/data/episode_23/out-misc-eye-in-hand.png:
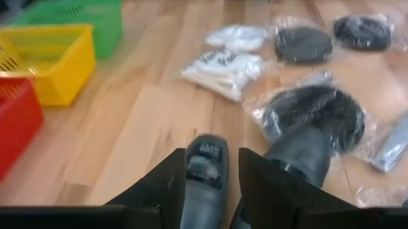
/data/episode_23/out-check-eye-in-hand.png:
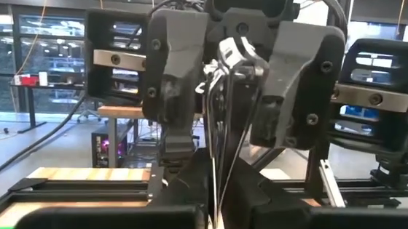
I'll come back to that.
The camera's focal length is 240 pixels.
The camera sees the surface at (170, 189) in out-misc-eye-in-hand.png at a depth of 2.6 inches.
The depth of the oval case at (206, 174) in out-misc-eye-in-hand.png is 6.7 inches.
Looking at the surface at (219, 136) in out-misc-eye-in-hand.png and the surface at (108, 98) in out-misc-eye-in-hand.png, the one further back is the surface at (108, 98) in out-misc-eye-in-hand.png.
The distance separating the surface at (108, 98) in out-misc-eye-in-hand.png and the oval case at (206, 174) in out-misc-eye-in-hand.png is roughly 7.2 inches.
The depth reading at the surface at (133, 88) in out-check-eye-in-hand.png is 6.1 inches.
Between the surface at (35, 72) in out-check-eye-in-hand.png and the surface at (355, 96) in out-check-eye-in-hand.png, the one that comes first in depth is the surface at (355, 96) in out-check-eye-in-hand.png.
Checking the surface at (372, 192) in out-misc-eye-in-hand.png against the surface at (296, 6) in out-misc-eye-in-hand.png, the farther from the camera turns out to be the surface at (296, 6) in out-misc-eye-in-hand.png.
